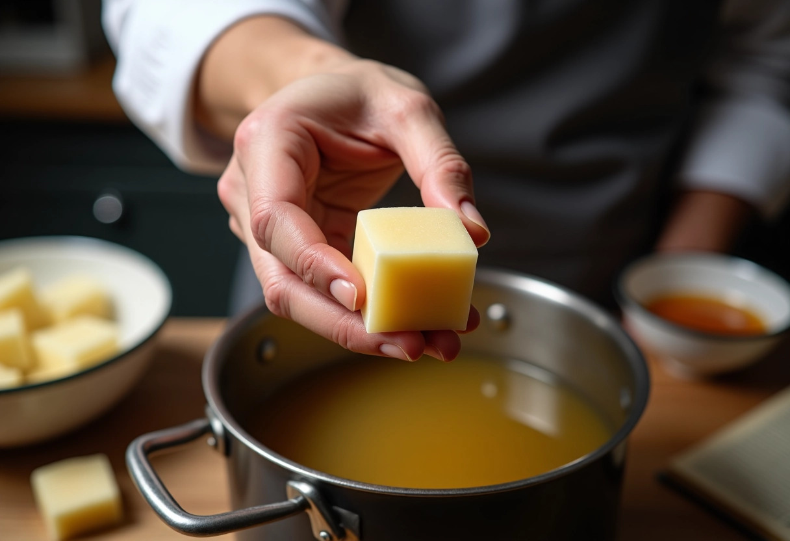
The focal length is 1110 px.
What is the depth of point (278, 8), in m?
0.639
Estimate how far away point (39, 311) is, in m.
0.676
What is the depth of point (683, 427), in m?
0.633
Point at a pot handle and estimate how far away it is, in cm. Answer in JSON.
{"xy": [174, 508], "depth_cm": 45.1}
